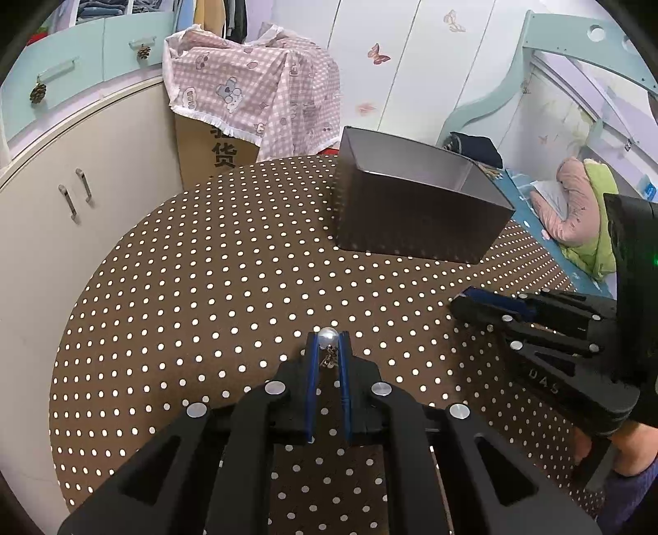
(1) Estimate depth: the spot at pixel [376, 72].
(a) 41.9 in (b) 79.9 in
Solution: a
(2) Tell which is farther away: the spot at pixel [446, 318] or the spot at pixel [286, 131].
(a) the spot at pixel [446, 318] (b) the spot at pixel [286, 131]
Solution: b
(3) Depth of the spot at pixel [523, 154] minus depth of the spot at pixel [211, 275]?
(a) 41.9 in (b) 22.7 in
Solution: a
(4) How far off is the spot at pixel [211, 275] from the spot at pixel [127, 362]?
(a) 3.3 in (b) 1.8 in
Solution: a
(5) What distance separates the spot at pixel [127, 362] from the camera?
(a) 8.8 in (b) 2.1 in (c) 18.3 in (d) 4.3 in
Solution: d
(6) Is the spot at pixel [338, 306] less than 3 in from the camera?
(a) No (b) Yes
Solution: a
